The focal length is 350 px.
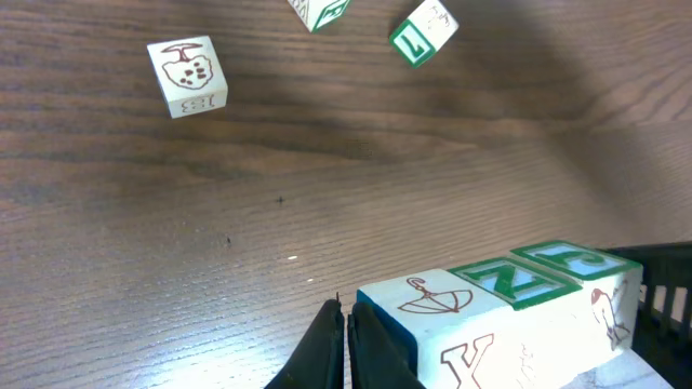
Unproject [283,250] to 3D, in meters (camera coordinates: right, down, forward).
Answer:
(-0.039, 0.033, 0.211)

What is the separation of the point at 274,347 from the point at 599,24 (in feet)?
1.40

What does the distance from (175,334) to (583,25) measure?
0.43m

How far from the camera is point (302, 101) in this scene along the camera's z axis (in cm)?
22.6

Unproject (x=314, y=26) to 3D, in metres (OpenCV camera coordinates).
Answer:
(-0.022, -0.110, 0.228)

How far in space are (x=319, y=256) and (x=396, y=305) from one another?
133 mm

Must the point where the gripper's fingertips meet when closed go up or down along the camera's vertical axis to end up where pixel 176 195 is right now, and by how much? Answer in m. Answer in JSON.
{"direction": "up", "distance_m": 0.034}

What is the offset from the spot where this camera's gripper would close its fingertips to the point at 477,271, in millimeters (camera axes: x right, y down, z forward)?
(41, -10, 14)

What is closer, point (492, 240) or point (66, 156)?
point (66, 156)

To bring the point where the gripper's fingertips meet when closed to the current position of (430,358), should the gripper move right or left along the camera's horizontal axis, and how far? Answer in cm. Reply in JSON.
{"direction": "right", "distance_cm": 1.9}

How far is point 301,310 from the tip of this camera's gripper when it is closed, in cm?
12.4

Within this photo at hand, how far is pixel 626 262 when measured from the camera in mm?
114

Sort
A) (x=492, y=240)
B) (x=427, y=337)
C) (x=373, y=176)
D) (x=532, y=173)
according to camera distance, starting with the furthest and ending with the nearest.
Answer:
(x=532, y=173), (x=492, y=240), (x=373, y=176), (x=427, y=337)

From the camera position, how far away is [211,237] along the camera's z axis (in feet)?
0.64

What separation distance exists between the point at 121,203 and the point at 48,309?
5.8 cm

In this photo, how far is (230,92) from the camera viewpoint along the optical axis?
0.686 ft

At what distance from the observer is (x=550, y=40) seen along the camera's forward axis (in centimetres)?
32.3

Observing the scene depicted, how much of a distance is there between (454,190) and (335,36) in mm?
139

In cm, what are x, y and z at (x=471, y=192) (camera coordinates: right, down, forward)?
(9.4, -0.1, 26.9)

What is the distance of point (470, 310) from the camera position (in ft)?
0.29

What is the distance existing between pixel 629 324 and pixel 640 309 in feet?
0.05

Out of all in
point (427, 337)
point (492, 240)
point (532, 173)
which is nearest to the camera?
point (427, 337)

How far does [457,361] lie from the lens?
0.265 ft

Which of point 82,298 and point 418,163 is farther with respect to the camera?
point 418,163

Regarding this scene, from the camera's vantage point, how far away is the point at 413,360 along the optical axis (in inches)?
3.03

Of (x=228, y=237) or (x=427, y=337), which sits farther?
(x=228, y=237)

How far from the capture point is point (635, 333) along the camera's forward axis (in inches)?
4.67
